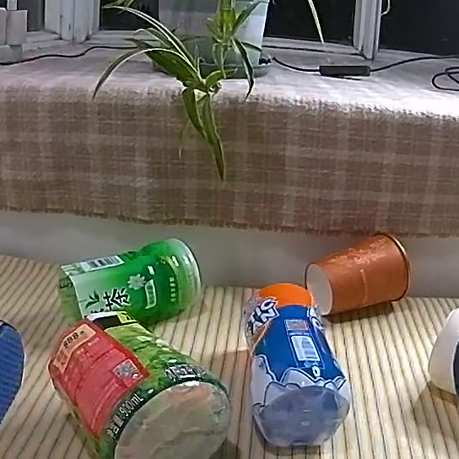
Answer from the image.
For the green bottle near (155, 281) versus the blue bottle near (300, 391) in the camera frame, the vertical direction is up.
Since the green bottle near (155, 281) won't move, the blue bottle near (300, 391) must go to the left in the image to meet it.
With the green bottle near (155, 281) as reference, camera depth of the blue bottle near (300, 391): closer.
